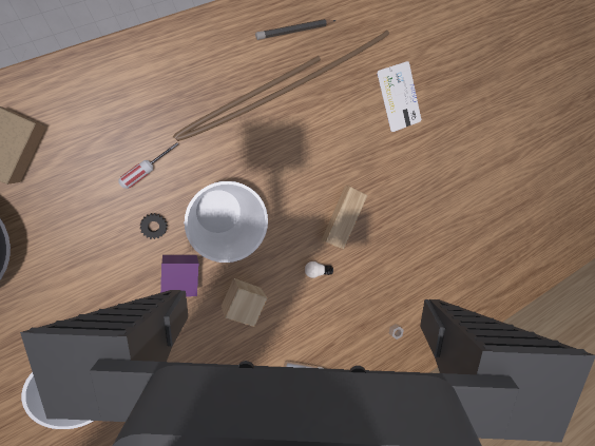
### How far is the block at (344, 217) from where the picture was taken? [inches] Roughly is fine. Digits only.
19

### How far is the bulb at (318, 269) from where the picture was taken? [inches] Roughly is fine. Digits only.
19

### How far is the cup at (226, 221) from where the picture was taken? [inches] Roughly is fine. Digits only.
17

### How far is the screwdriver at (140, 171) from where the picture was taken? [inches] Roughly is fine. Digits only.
15

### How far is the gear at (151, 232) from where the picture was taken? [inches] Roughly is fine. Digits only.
16

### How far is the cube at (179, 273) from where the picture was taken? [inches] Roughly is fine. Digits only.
16

